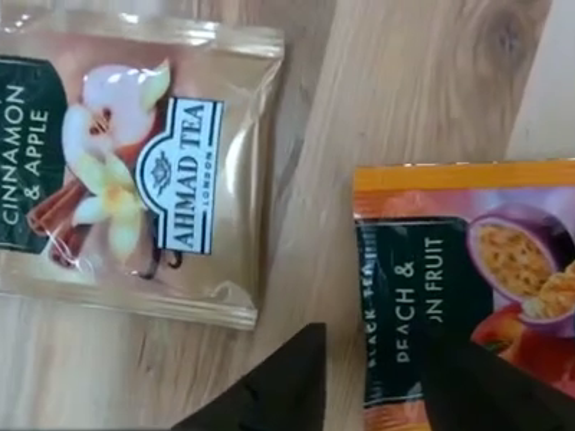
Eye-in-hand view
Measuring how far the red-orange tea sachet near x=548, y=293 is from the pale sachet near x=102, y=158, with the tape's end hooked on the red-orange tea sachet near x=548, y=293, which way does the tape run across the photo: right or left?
Left
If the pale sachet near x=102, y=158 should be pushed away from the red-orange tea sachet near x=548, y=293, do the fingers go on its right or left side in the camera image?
Right
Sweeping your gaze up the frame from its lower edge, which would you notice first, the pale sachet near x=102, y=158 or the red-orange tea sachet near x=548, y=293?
The red-orange tea sachet
